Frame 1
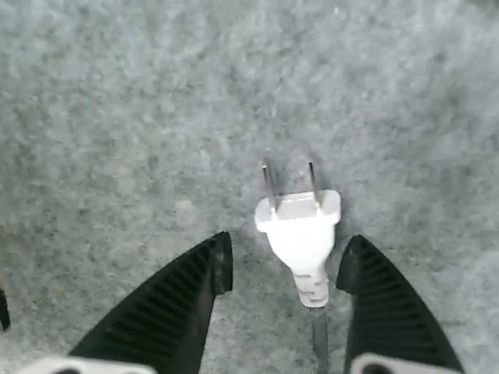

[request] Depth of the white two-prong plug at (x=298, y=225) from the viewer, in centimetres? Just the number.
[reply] 12.0
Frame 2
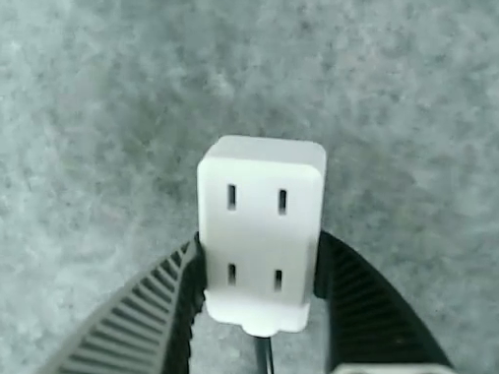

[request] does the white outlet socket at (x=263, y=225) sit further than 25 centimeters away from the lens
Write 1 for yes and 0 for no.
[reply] 0
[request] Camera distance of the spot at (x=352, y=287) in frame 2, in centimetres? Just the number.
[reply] 10.3
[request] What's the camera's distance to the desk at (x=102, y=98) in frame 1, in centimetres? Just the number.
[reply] 11.0
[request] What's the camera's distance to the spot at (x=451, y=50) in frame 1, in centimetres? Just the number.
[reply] 10.4
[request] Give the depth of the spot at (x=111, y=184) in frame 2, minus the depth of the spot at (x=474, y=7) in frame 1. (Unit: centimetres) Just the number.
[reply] 4.2
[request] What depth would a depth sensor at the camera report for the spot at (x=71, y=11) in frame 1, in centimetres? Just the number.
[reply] 10.0
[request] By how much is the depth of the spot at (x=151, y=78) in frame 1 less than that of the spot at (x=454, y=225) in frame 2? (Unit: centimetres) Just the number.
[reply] 2.4
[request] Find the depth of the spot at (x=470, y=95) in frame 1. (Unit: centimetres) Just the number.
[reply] 11.0
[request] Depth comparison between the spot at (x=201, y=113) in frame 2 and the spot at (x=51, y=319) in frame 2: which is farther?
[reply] spot at (x=51, y=319) in frame 2
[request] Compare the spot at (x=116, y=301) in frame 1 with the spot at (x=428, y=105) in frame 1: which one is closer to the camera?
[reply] spot at (x=428, y=105) in frame 1
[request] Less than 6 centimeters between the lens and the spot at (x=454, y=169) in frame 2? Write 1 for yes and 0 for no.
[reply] 0
